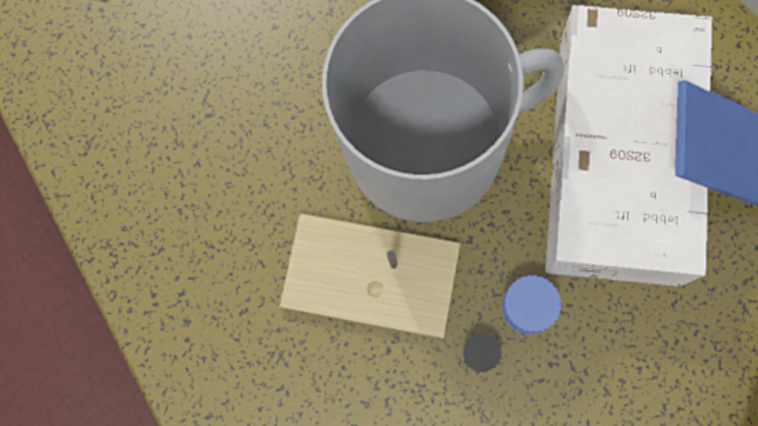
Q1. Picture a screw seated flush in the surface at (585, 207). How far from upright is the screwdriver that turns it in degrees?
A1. 0 deg

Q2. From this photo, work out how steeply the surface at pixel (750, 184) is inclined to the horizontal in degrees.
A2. 43 deg

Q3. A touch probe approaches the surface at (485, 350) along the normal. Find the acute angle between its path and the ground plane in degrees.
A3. 90 deg

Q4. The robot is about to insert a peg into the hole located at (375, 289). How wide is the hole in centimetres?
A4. 0.9 centimeters

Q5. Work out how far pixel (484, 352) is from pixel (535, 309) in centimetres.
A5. 3.5 centimeters

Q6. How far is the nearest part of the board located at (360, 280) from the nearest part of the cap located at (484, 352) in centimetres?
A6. 1.1 centimeters

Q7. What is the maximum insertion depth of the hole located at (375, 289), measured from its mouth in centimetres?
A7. 0.4 centimeters

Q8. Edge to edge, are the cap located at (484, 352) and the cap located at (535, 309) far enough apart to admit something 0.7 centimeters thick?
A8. yes

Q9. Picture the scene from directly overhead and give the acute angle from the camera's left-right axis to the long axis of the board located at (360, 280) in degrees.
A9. 11 deg

